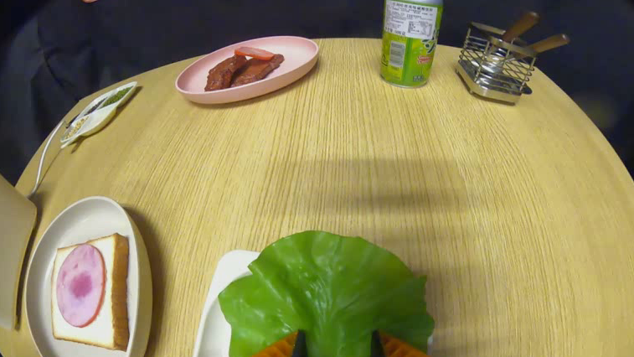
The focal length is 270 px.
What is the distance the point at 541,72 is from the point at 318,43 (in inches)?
17.90

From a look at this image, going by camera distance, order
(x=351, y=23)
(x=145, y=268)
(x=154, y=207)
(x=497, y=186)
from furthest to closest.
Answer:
(x=351, y=23)
(x=154, y=207)
(x=497, y=186)
(x=145, y=268)

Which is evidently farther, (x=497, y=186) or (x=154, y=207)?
(x=154, y=207)

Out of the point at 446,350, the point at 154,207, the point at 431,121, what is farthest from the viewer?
the point at 431,121

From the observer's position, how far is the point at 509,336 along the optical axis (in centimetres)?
11.8

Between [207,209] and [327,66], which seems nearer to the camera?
[207,209]

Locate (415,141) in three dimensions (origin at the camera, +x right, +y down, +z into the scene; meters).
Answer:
(0.091, -0.043, 0.246)

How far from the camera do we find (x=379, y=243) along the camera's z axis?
179mm

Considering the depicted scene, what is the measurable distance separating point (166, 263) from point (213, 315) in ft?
0.225

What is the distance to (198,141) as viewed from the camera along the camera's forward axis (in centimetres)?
28.3

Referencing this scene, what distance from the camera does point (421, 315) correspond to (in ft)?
0.425

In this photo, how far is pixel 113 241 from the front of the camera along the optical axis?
17.6cm

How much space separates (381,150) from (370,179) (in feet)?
0.131

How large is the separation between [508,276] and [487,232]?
0.042m

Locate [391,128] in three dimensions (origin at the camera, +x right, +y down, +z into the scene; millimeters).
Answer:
(71, -58, 260)

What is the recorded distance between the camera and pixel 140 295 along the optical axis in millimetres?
142

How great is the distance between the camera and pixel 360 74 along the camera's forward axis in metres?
0.339

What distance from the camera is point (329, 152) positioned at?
244 millimetres

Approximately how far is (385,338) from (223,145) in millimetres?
243

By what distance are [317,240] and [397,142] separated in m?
0.140

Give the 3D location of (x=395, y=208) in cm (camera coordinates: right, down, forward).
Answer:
(5.9, 2.4, 19.8)

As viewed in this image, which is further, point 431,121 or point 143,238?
point 431,121

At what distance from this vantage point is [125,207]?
0.234 m
